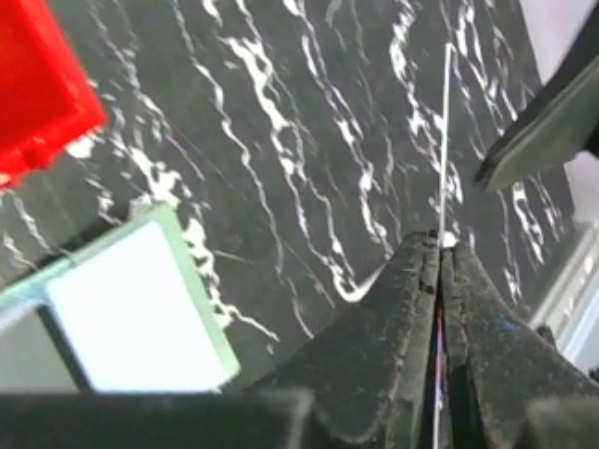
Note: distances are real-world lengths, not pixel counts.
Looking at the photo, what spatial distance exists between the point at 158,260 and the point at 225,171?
3.14 inches

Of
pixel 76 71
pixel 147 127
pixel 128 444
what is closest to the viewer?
pixel 128 444

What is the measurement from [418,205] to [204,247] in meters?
0.219

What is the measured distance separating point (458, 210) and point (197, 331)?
12.21 inches

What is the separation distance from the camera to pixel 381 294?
0.111 metres

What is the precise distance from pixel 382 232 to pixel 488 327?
1.632 ft

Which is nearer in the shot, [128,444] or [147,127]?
[128,444]

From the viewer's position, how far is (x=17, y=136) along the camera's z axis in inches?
12.09

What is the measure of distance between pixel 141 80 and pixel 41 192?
8.1 cm

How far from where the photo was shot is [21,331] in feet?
1.199

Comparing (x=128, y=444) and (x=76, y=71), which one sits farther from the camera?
(x=76, y=71)

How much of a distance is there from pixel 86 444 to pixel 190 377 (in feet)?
1.323

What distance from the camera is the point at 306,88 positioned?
529 millimetres

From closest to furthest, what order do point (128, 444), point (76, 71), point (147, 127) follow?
1. point (128, 444)
2. point (76, 71)
3. point (147, 127)

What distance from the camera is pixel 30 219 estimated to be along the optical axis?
38.6 centimetres

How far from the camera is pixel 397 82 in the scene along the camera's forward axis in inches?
24.05

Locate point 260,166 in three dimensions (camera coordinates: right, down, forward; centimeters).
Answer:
(-2.1, -3.6, 49.5)

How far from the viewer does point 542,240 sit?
0.801 m

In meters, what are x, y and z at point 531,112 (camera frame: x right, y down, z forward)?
(0.069, -0.033, 0.231)

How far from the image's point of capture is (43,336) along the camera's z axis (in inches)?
14.62

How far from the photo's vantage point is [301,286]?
51.9cm

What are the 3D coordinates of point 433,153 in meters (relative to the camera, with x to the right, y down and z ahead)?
(0.110, -0.058, 0.644)
